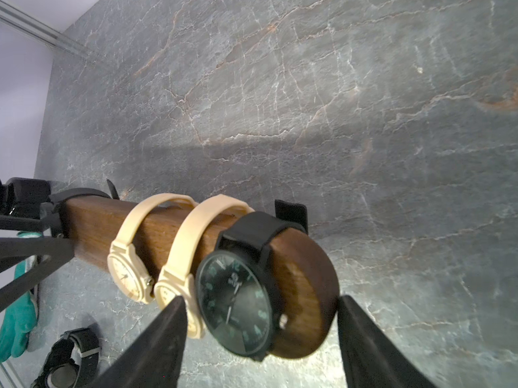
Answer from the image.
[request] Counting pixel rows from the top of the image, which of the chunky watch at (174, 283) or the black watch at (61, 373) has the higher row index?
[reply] the black watch
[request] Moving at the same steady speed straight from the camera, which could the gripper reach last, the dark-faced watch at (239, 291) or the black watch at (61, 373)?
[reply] the black watch
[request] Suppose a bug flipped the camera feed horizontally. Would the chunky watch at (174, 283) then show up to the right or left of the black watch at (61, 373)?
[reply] left
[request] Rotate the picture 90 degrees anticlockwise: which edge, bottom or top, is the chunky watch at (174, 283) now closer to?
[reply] bottom
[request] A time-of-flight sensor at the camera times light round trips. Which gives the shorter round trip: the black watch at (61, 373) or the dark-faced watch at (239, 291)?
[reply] the dark-faced watch
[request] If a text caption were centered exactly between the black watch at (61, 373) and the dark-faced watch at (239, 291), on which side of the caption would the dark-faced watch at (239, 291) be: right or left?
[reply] right
